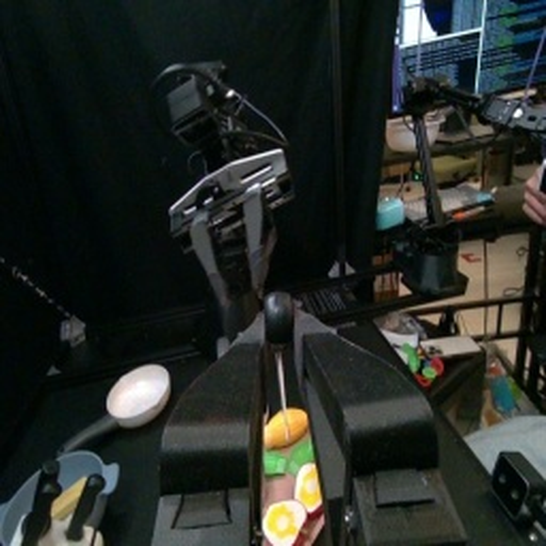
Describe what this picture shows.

A black gripper reaches over a dark work surface with colorful food-like toys, a small pan and a bluish-grey tub holding black-handled items, while other robot arms, a black curtain and a screen appear behind.

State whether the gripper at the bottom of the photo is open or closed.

The gripper looks partly open, with a narrow gap between its two black jaws.

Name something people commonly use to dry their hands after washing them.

A towel

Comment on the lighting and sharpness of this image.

The image is somewhat dim and a little soft, with dark surroundings and a brighter background on the right.

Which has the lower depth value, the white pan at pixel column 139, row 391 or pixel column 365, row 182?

the white pan at pixel column 139, row 391

